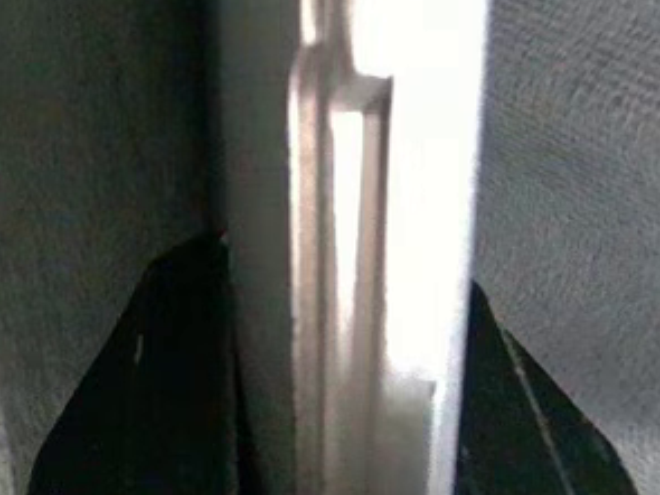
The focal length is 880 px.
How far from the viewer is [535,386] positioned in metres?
0.074

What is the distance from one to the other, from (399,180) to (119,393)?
2.8 cm

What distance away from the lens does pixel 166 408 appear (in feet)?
0.217

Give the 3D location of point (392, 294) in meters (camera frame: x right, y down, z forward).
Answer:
(0.004, 0.003, 0.057)

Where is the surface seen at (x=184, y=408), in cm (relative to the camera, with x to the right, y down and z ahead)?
(-1.1, 1.2, 6.6)

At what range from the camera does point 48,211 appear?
90mm

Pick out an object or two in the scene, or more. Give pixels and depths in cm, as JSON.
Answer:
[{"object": "silver-grey laptop", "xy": [354, 200], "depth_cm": 5.6}]

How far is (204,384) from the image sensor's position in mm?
68

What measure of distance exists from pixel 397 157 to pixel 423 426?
0.018 m

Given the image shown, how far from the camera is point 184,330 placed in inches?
2.82

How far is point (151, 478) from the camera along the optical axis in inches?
2.44

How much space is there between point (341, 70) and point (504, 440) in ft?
0.101

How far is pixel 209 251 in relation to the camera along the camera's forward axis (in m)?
0.078

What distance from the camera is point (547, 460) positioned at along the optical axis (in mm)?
68
